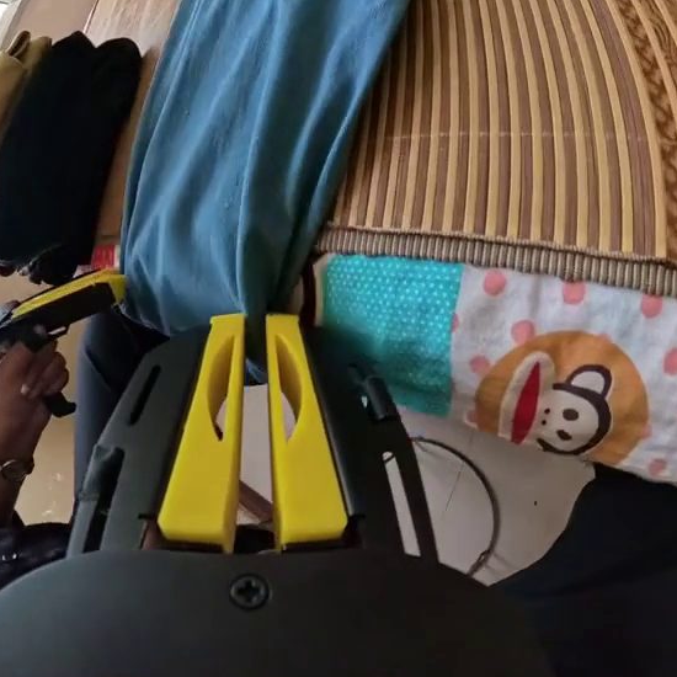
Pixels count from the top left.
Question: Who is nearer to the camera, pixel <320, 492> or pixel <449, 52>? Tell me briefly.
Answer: Pixel <320, 492>, by the look of it.

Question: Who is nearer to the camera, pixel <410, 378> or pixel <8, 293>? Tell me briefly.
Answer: Pixel <410, 378>, by the look of it.

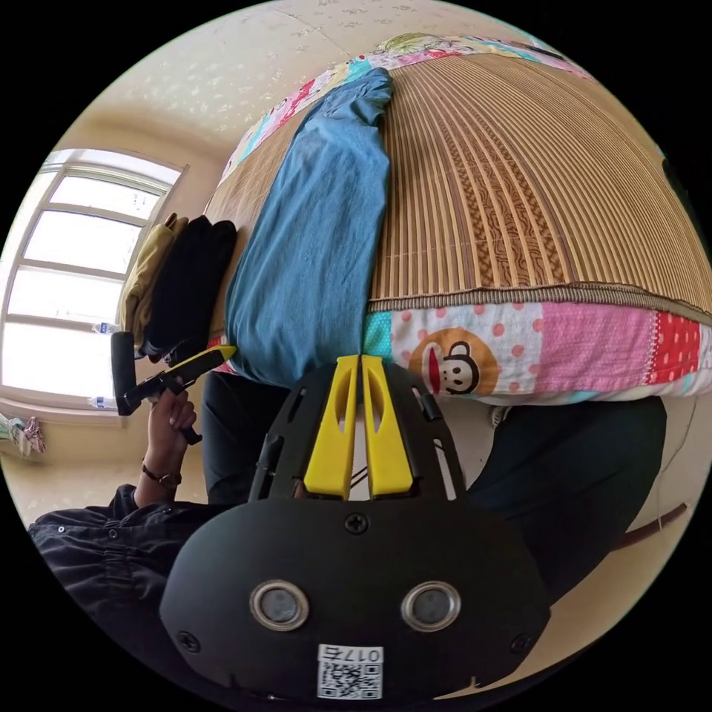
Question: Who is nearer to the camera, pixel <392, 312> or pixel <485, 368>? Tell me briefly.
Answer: Pixel <485, 368>, by the look of it.

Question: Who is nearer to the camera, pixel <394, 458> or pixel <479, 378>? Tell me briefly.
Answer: Pixel <394, 458>, by the look of it.

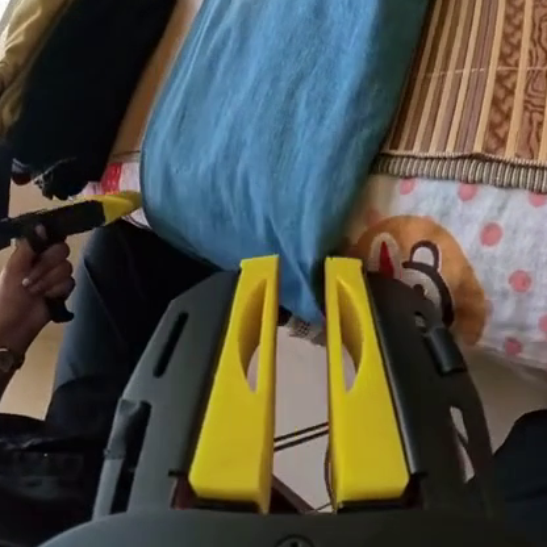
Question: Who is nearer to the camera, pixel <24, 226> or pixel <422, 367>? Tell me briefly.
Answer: Pixel <422, 367>, by the look of it.

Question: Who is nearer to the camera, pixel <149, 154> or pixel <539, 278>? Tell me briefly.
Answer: Pixel <539, 278>, by the look of it.

